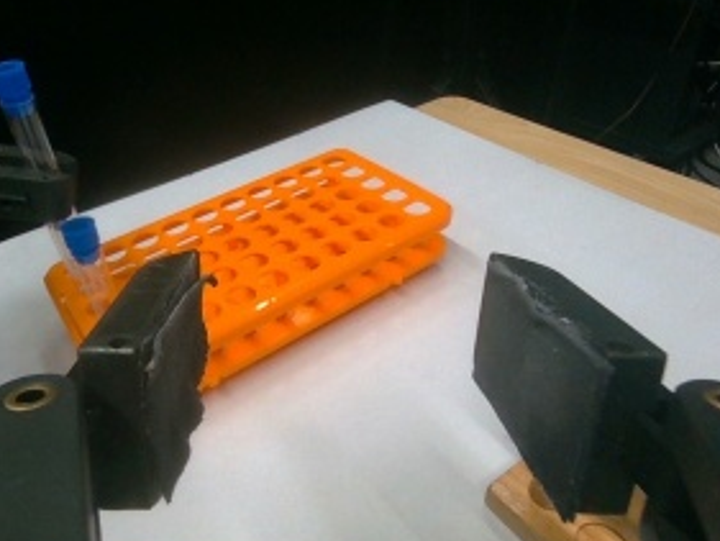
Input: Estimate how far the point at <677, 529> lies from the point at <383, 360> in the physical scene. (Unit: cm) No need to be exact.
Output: 27 centimetres
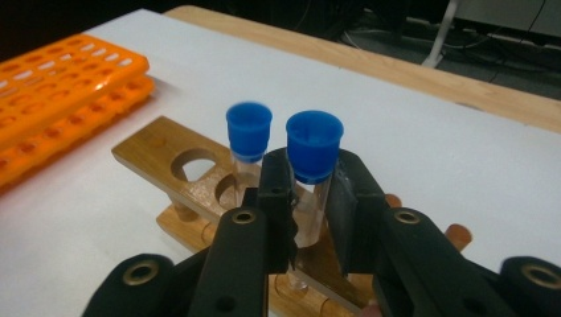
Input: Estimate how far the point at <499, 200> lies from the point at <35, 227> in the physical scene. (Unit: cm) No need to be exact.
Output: 36 centimetres
